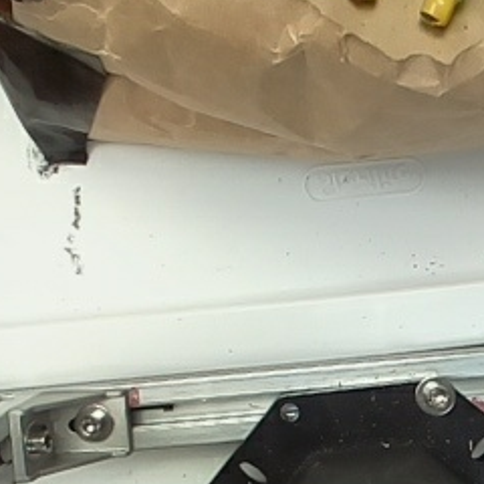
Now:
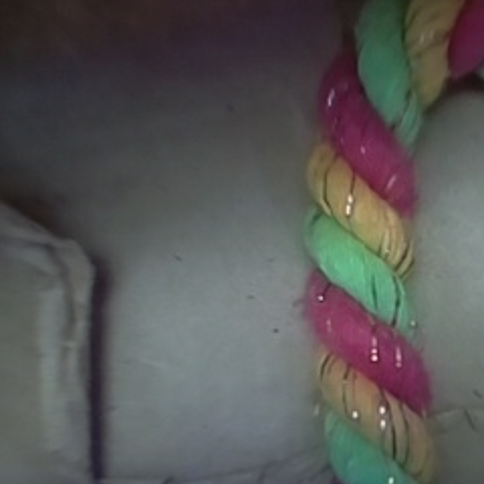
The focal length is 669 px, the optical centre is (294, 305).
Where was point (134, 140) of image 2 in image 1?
out of view
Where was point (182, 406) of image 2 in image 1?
out of view
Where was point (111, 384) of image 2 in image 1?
out of view
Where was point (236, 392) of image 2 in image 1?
out of view
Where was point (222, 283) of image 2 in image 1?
out of view
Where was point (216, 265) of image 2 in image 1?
out of view
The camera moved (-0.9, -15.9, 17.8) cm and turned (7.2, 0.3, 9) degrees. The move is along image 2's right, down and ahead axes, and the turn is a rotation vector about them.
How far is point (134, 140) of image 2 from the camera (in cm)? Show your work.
Same point in image 1: out of view, so can't triangulate
Depth ≈ 11.2 cm
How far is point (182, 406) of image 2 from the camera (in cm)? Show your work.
Same point in image 1: out of view, so can't triangulate
Depth ≈ 11.0 cm
